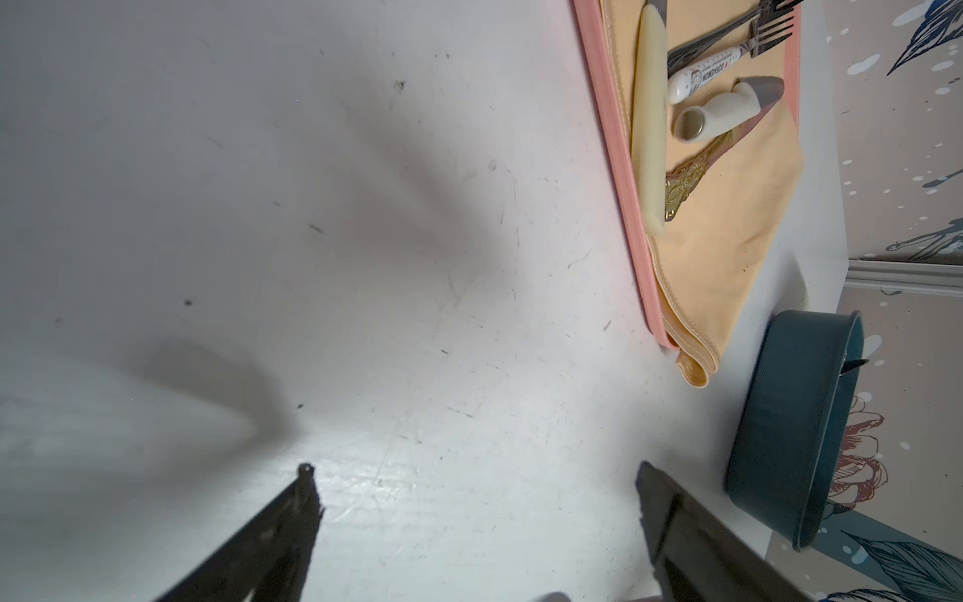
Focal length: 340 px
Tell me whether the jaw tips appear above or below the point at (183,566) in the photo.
Above.
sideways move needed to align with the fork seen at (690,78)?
11.6 cm right.
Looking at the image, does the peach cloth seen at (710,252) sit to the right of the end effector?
Yes.
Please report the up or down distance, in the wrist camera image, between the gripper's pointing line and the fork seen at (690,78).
10.4 cm up.
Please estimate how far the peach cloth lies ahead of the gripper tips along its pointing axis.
Approx. 17.4 cm.
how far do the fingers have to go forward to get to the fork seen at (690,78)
Approx. 15.4 cm.
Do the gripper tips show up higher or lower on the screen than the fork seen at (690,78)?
Lower.
